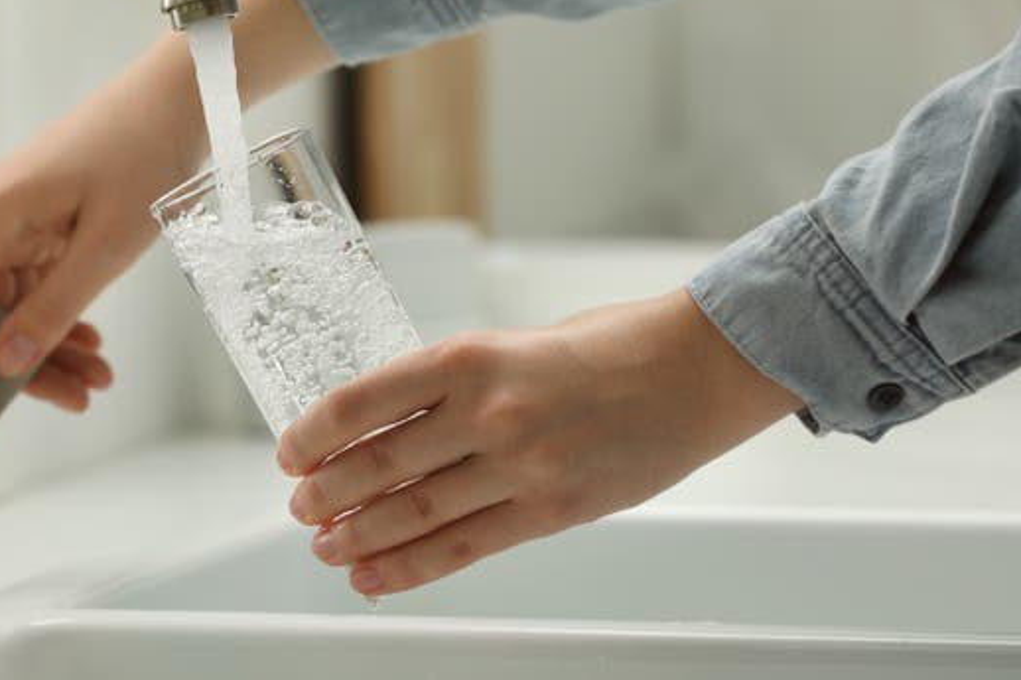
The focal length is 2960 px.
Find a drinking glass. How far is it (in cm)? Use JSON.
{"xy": [286, 278], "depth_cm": 106.3}
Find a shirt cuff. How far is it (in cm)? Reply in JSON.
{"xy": [820, 330], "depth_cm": 105.7}
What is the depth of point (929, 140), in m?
1.043
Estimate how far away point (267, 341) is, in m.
1.070
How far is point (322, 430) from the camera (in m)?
1.046
